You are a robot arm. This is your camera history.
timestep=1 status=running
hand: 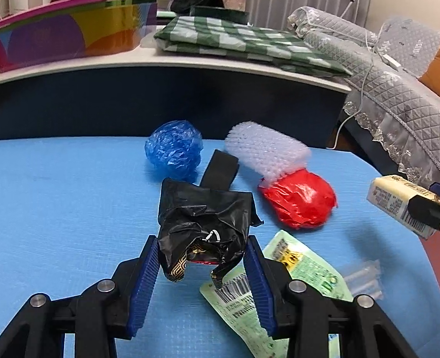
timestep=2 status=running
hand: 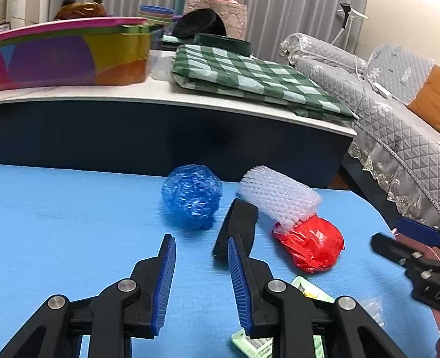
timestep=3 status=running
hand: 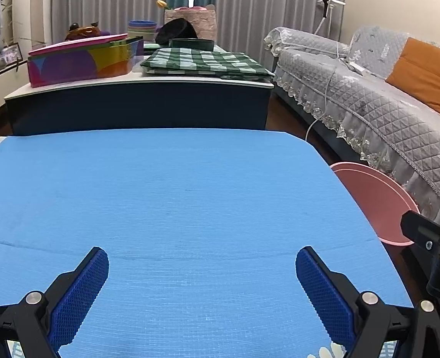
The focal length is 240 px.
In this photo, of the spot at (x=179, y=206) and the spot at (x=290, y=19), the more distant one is the spot at (x=290, y=19).
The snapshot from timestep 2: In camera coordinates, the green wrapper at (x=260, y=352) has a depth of 0.13 metres.
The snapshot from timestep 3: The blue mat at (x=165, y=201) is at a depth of 0.29 metres.
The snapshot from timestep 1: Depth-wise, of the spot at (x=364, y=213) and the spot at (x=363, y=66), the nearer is the spot at (x=364, y=213).
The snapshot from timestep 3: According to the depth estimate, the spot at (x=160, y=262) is 0.22 metres from the camera.
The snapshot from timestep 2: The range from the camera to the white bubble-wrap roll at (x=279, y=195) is 0.24 metres.
